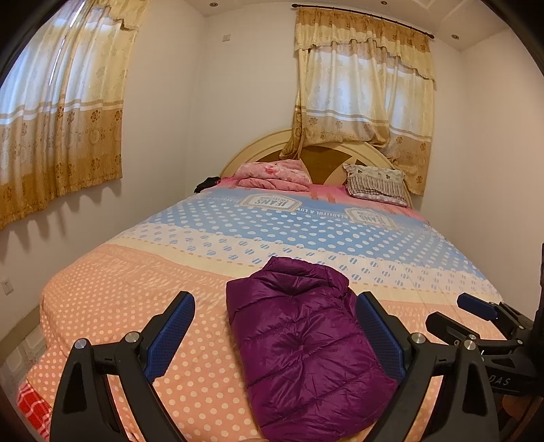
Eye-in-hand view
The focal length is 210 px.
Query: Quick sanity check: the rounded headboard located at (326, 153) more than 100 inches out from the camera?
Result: No.
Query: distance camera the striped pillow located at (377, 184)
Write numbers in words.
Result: Sixty-two inches.
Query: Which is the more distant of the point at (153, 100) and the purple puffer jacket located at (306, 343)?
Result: The point at (153, 100).
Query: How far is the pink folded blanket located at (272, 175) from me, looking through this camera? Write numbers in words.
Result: Fifty-nine inches.
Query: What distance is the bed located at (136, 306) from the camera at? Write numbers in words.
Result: Fourteen inches.
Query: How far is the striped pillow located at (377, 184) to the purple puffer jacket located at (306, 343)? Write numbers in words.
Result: Sixty-six inches.
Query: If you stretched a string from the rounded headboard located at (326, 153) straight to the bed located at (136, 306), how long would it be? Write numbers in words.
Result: Seventy-three inches.
